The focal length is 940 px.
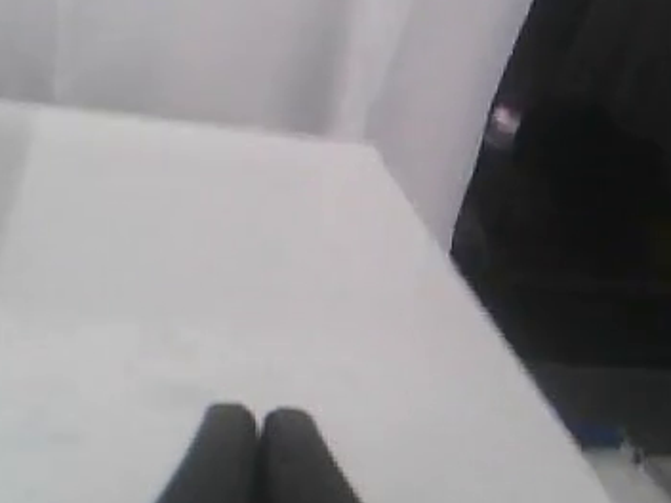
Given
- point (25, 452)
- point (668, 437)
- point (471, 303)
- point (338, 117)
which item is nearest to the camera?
point (25, 452)

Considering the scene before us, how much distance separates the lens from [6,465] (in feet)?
1.20

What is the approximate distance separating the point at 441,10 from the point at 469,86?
0.286 ft

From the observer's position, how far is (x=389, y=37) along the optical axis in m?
0.86

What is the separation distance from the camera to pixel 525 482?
43.1 centimetres

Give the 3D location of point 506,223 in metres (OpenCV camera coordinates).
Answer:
(0.408, -0.067, 2.304)

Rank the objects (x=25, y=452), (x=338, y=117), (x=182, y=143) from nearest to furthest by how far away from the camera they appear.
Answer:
(x=25, y=452) → (x=182, y=143) → (x=338, y=117)

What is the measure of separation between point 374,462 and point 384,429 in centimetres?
2.5

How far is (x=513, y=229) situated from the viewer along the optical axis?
2305 mm

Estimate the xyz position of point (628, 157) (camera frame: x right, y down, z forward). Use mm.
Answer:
(656, -214, 2188)

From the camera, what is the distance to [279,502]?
0.303ft

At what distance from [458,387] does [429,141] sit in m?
0.49

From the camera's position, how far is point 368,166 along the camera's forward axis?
0.75 metres

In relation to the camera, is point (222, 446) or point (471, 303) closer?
point (222, 446)

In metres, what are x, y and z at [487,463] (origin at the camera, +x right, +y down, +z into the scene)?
(0.068, 0.096, 0.438)

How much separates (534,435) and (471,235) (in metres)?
1.90

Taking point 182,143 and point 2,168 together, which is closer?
point 2,168

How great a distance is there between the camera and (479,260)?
229.9 cm

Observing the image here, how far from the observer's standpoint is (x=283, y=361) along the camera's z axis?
477 millimetres

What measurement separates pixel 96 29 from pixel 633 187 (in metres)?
1.68

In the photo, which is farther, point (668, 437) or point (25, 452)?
point (668, 437)

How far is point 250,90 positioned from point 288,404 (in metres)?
0.47

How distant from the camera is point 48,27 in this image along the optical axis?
30.44 inches
